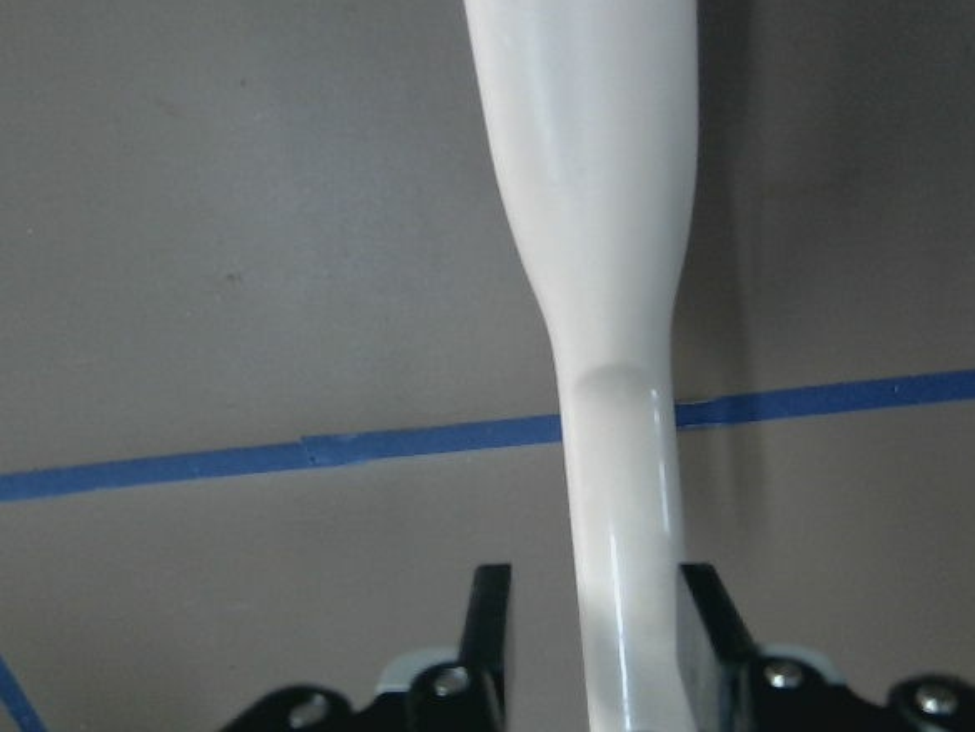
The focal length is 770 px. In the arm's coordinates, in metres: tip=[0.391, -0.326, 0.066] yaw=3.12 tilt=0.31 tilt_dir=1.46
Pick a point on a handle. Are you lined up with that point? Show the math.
Handle: pixel (583, 181)
Going straight down, the gripper lands at: (596, 616)
Gap right in the image ≈ -0.003 m
Gap up in the image ≈ 0.089 m
Image right, in the arm's axes = (cos(yaw), sin(yaw)) = (cos(3.12), sin(3.12)) = (-1.000, 0.022)
Image up, in the arm's axes = (-sin(yaw), cos(yaw)) = (-0.022, -1.000)
Move = gap right × image right + gap up × image up = -0.003 × (-1.000, 0.022) + 0.089 × (-0.022, -1.000) = (0.001, -0.089) m
Goal = tip + move = (0.391, -0.326) + (0.001, -0.089) = (0.392, -0.415) m
Length of the move = √(0.001² + (-0.089)²) = 0.089 m
Lined up (within 0.02 m)? 0.089 ≥ 0.02, so no
